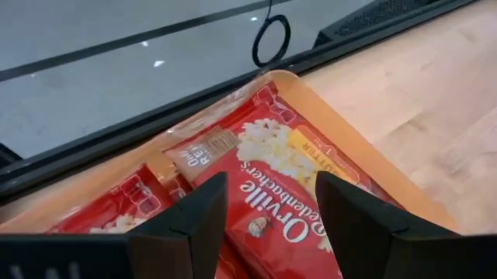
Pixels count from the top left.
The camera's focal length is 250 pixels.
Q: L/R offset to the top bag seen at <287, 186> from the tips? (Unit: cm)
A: 1.6 cm right.
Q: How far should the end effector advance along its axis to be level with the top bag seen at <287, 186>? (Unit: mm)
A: ~61 mm.
